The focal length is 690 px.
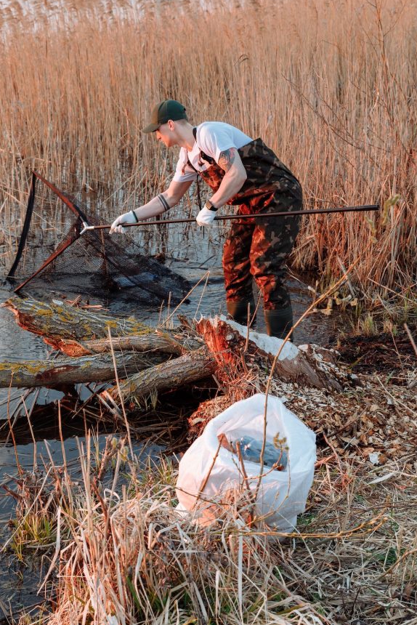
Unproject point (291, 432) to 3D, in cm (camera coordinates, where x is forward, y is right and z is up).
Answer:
(259, 31, -45)

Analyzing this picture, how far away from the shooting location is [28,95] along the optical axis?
23.5 feet

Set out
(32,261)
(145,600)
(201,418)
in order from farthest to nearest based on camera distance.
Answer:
1. (32,261)
2. (201,418)
3. (145,600)

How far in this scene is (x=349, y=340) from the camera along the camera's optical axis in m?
4.35

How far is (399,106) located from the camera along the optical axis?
492 cm

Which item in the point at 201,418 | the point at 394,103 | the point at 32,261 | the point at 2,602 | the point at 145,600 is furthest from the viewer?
the point at 32,261

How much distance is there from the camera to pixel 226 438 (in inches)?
97.9

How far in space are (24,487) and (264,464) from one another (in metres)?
0.94

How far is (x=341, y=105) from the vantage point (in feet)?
18.8

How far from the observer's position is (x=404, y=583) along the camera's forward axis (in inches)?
86.8

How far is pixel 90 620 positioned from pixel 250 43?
20.2 feet

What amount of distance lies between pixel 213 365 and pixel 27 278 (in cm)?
259

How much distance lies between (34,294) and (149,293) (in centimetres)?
90

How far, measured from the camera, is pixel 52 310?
153 inches

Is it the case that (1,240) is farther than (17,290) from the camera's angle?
Yes

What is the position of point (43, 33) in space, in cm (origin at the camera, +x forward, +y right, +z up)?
(773, -184, 312)

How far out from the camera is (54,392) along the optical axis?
3966 millimetres

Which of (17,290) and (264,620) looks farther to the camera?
(17,290)

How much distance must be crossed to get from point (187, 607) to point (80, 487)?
754 millimetres

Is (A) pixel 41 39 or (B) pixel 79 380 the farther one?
(A) pixel 41 39

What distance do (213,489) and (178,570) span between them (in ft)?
1.29

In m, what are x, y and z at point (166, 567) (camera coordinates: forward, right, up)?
(2.00, -0.12, -0.74)

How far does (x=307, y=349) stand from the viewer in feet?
11.7
